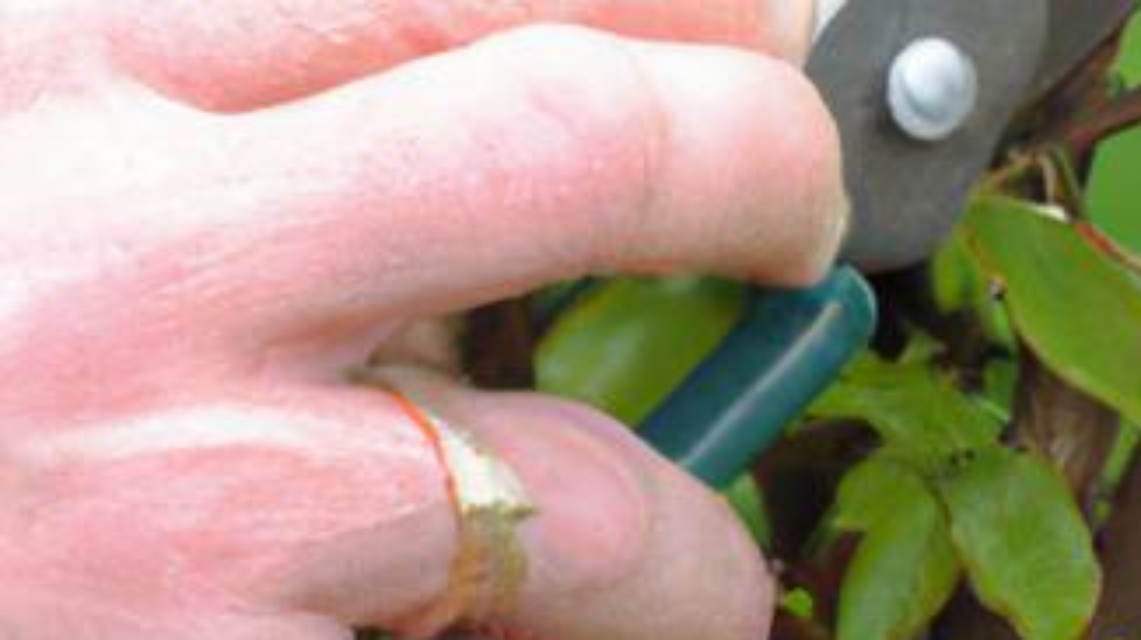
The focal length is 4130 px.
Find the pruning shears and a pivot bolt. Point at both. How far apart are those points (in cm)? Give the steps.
Pruning shears: pixel (950, 54), depth ≈ 44.2 cm
Pivot bolt: pixel (932, 89), depth ≈ 44.0 cm
Offset across the image ≈ 0.4 cm
Depth offset = 44.2 − 44.0 = 0.2 cm
Total distance = √(offset across the image² + depth offset²) = √(0.4² + 0.2²) = 0.4 cm
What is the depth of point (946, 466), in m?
0.477
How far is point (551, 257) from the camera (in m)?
0.391
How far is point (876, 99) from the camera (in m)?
0.442
